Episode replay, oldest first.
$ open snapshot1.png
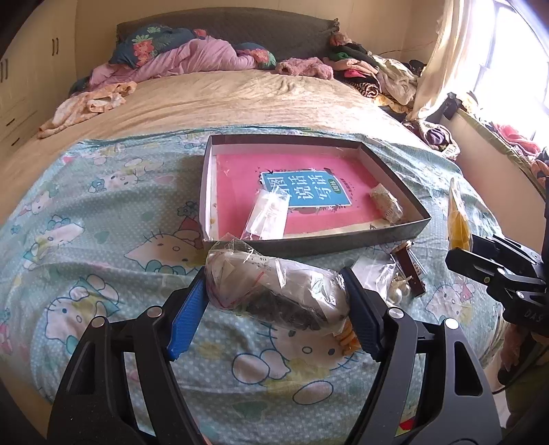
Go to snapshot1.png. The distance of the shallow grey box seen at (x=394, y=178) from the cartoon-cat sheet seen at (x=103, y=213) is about 18.2 in.
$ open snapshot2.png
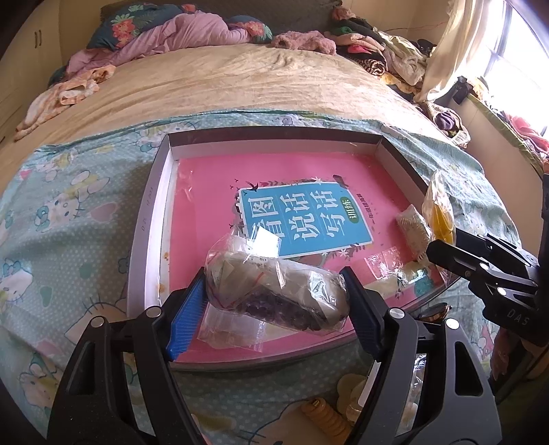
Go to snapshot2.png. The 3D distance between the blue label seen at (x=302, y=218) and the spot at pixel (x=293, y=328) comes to 4.6 in.
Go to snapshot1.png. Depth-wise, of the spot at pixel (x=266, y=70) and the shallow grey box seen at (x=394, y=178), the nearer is the shallow grey box seen at (x=394, y=178).
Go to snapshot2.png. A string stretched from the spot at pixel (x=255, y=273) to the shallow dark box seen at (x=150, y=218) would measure 4.4 in.
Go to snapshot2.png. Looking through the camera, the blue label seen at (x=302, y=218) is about 7.7 in away.
